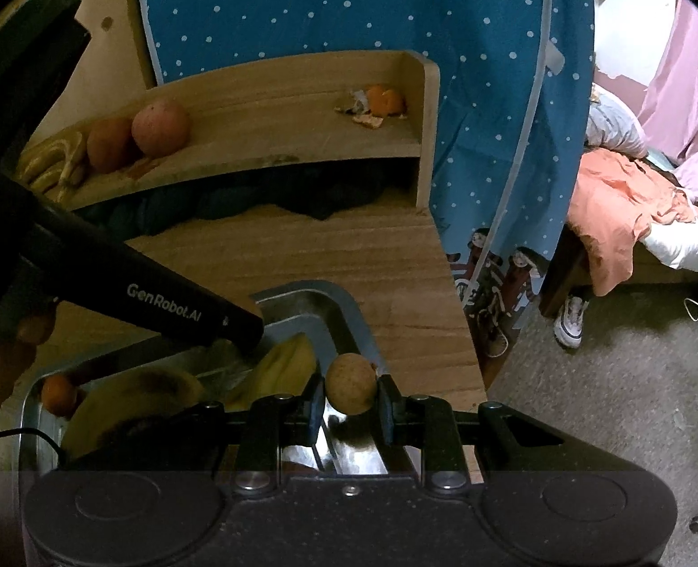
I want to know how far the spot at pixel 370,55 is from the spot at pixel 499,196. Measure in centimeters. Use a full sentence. The distance of the spot at pixel 370,55 from the spot at pixel 499,196 is about 22.4 cm.
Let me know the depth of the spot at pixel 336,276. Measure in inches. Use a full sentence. The camera is separated from the spot at pixel 336,276 by 10.0 in.
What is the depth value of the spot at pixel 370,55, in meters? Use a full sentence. The spot at pixel 370,55 sits 0.285 m from the camera.
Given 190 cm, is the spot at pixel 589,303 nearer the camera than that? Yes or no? Yes
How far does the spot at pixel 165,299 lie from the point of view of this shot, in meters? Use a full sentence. The spot at pixel 165,299 lies at roughly 0.093 m from the camera.
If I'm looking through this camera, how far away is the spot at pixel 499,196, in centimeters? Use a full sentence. The depth of the spot at pixel 499,196 is 37.5 cm.
